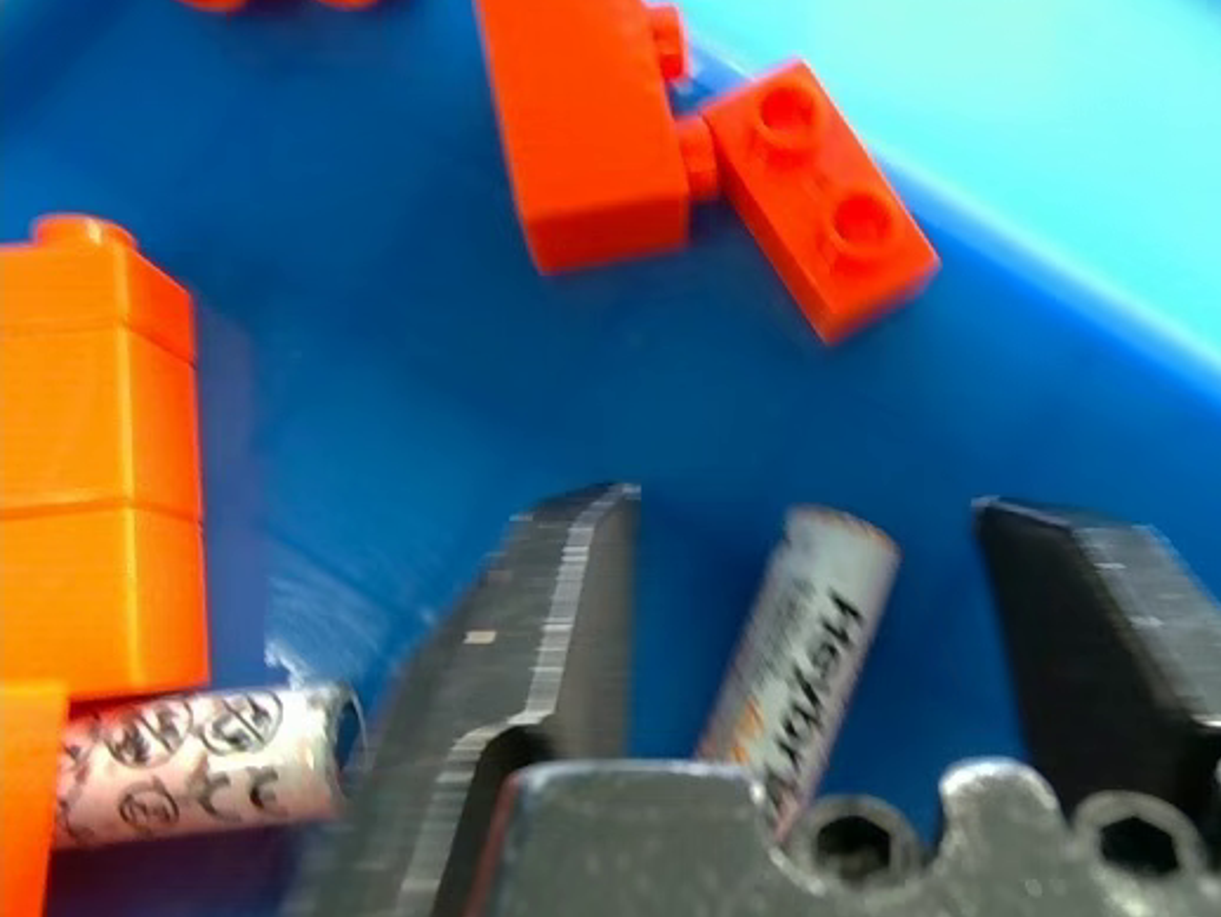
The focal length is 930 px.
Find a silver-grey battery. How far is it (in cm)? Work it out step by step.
Pixel: (814, 647)
Opposite edges: (738, 648), (852, 692)
Span in the image = sqrt((852 - 738)^2 + (692 - 648)^2) = 122 px
Actual span: about 1.4 cm
Distance from the camera = focal length * actual span / span in the image = 930 * 1.4 / 122 = 10.7 cm
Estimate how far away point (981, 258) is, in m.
0.116
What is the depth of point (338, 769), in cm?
9.5
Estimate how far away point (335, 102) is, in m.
0.116
